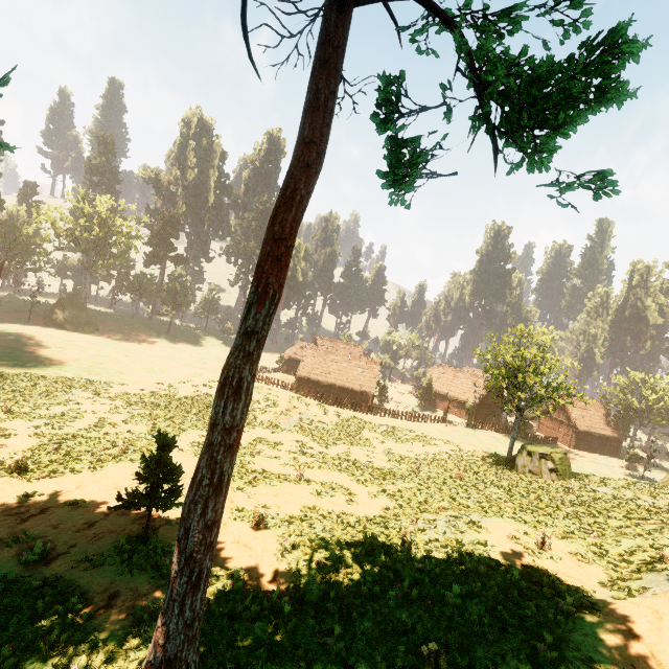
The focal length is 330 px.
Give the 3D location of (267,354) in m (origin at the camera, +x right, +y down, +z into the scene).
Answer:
(-15.56, 4.70, 77.19)

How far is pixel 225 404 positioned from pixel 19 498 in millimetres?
12870

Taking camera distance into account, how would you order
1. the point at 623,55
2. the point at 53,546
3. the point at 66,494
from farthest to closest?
the point at 66,494, the point at 53,546, the point at 623,55

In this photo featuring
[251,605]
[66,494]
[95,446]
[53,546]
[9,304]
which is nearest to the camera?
[251,605]

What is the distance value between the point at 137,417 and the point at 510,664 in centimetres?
2497

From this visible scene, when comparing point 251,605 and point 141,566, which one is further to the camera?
point 141,566

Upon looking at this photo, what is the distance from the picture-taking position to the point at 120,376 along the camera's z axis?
117 ft

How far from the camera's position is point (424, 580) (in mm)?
10102

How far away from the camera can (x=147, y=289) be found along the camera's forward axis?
6781 cm

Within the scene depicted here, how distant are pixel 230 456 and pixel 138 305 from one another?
80.0 m

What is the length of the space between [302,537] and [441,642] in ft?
19.9

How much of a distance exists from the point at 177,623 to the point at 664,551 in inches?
585

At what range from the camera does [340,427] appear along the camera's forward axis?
113 feet

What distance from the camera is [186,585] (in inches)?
235

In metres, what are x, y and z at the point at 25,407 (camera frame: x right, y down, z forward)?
(-21.41, 5.04, 23.19)

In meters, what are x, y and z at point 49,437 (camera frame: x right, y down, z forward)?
(-15.81, 5.71, 18.56)

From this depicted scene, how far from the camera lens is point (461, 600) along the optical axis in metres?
9.18

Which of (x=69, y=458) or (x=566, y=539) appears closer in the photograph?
(x=566, y=539)

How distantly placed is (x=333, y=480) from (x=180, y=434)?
11153 mm

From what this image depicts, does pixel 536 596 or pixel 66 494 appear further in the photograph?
pixel 66 494

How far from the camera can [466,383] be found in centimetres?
5966

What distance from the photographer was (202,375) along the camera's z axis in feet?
127

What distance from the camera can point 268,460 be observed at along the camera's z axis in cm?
2130
